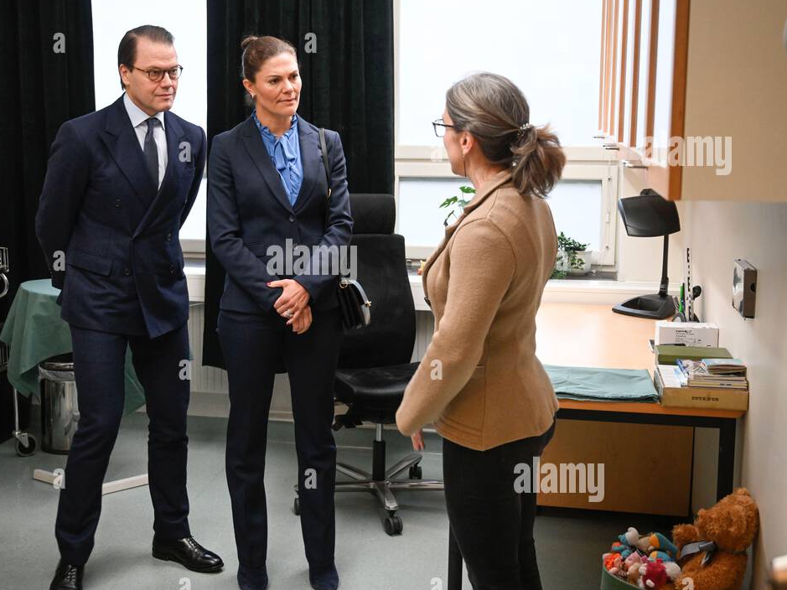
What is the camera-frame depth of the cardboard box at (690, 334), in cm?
277.3
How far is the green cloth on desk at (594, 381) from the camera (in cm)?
258.4
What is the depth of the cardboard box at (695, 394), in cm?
246.7
